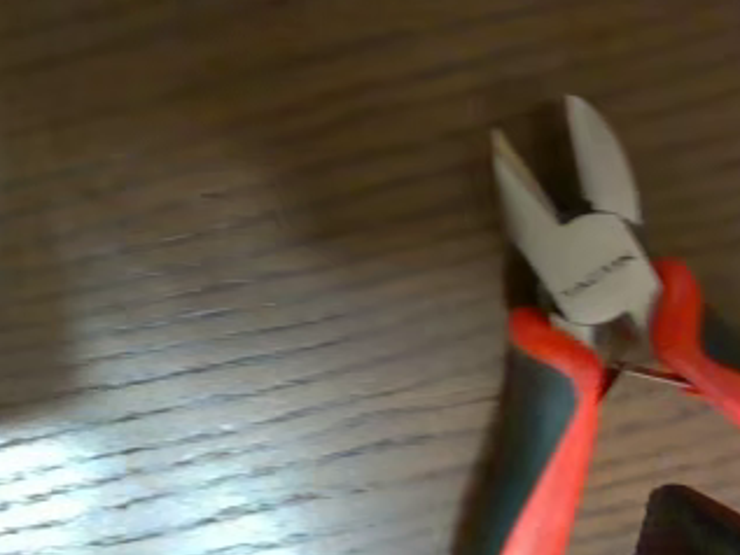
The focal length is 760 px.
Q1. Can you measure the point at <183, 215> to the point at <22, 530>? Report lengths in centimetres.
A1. 5.7 cm.

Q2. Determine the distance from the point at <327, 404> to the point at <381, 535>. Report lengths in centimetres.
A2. 2.5 cm.

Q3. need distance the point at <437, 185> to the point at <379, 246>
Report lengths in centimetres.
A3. 1.2 cm.

